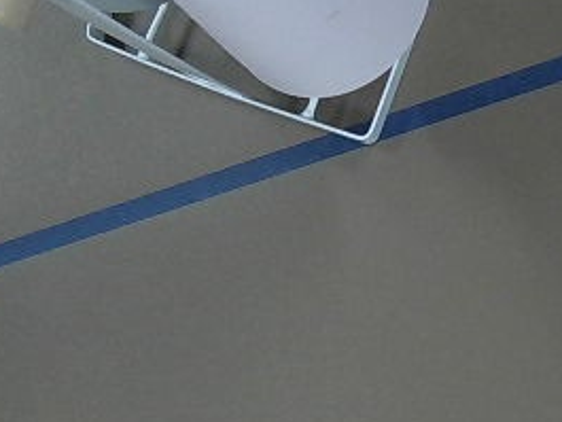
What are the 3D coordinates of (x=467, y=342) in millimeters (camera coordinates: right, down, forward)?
(76, 54, 396)

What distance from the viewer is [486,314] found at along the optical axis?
0.394 m

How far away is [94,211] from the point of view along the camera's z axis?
44.5cm

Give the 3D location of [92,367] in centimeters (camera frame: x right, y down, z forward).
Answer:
(-8.0, 6.8, 44.1)

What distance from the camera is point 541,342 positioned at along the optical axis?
15.25 inches

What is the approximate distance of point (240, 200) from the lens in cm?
42.7

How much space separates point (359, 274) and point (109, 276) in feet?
0.363

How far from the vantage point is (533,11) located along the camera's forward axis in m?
0.395

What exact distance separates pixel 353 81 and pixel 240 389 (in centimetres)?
16.2

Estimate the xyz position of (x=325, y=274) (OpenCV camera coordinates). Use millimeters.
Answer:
(19, 27, 414)

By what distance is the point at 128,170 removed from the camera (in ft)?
1.449

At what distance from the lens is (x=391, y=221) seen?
40.7cm

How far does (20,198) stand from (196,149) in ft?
0.275

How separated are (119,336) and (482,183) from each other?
169mm

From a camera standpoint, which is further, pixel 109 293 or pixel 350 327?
pixel 109 293

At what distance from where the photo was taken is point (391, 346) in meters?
0.405

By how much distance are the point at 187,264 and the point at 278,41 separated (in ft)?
0.543

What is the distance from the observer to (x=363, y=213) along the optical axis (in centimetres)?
41.1

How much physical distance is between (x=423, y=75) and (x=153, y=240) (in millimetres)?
136
